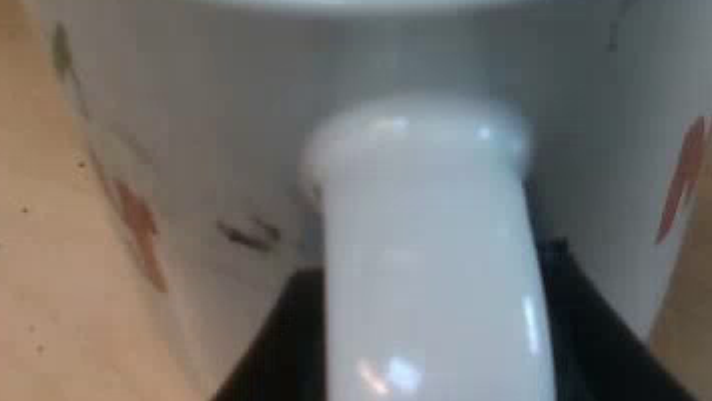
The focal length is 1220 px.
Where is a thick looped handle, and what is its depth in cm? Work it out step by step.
Position in the image: (440, 363)
Edge pixels: (328, 328), (544, 309)
Size in pixels = √((544 − 328)² + (328 − 309)²) = 217 px
Actual size ≈ 1.6 cm
Depth = focal length × actual size ÷ size in pixels = 1220 × 1.6 ÷ 217 = 9.0 cm
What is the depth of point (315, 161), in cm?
10.8
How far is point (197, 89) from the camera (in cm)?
10.8
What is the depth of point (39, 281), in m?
0.290
